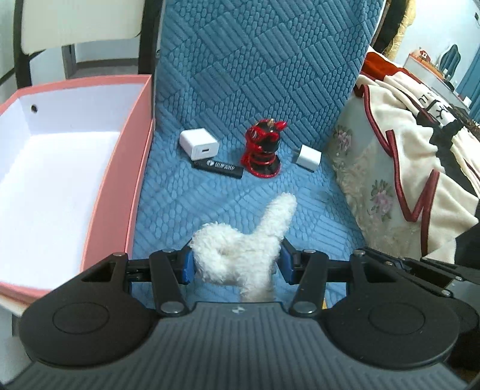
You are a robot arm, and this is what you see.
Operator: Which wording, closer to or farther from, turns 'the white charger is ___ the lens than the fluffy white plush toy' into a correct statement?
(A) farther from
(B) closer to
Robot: A
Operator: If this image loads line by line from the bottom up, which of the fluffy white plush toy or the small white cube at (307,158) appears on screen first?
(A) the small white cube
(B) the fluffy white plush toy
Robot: B
